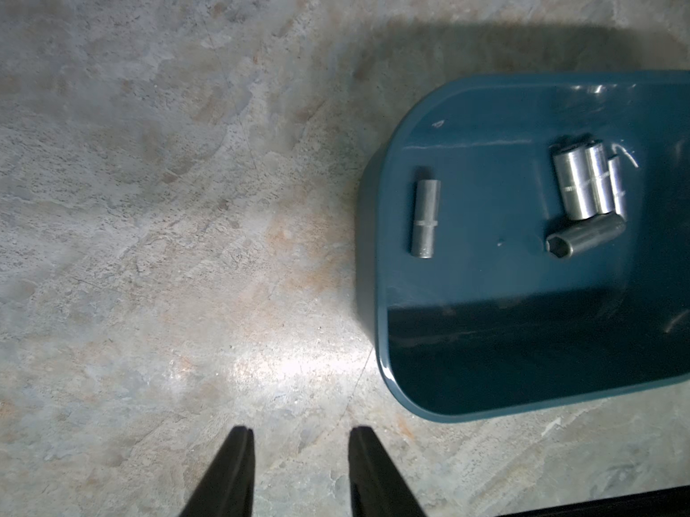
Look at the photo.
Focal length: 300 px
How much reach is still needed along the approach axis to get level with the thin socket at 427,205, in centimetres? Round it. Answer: It's 13 centimetres.
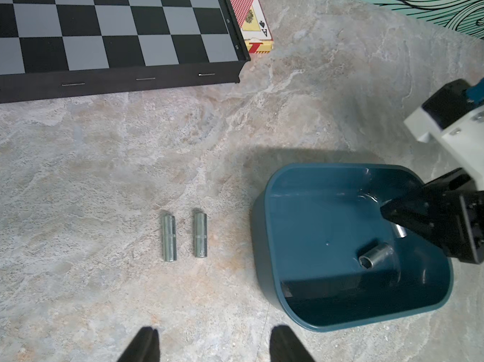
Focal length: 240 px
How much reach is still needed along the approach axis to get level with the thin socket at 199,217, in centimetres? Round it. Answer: It's 18 centimetres.
